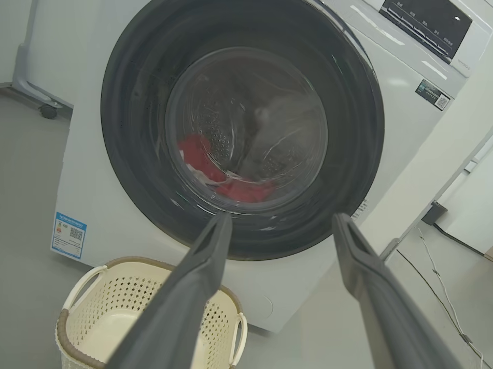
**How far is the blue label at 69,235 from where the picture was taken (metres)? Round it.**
That's 0.50 metres.

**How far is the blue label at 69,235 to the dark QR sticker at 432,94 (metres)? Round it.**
Just about 0.72 metres.

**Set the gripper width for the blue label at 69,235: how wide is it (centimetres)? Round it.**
About 6 centimetres across.

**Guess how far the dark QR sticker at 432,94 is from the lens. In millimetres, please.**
Its depth is about 411 millimetres.

